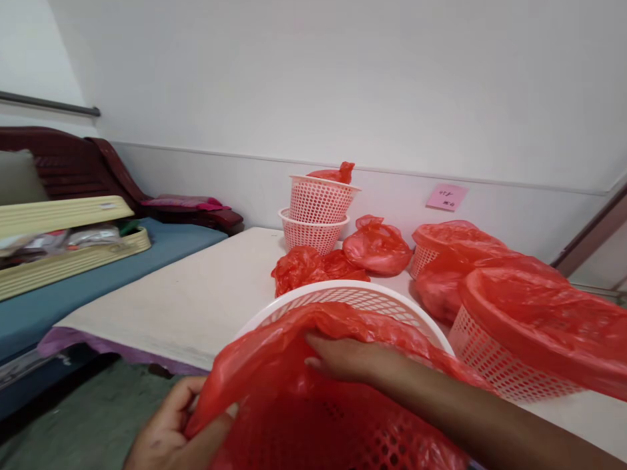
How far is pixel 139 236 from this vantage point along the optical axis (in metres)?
0.891

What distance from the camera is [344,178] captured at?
0.801 m

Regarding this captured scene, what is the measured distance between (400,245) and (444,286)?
255mm

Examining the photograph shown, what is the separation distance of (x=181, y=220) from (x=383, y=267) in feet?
3.677

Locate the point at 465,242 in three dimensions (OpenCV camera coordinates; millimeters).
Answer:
(420, 28, 553)

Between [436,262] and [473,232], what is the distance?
0.964 ft

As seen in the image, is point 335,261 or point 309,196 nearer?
point 309,196

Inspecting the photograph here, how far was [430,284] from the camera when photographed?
2.080 ft

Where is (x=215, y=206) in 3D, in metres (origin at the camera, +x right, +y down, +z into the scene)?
(-0.526, -0.208, 1.183)

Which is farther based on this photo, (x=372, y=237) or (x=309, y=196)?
(x=372, y=237)

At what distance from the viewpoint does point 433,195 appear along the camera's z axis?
37.70 inches

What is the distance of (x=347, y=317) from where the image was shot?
0.276m

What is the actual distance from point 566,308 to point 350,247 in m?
0.609

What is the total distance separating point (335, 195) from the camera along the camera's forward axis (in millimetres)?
736

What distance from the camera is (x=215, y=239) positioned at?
1102 mm

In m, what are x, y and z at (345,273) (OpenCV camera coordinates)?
(0.120, 0.194, 0.773)

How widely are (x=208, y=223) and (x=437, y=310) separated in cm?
116.4

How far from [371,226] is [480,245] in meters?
0.348

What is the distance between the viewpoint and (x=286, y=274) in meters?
0.686

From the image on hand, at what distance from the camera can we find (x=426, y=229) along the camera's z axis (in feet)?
2.644
